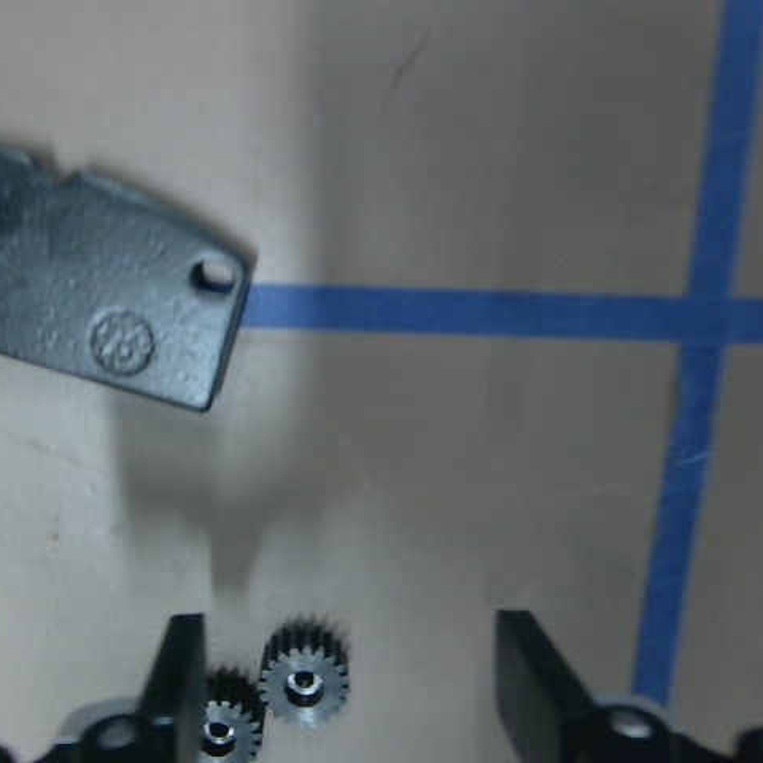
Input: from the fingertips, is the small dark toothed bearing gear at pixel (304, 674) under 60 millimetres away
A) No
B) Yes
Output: B
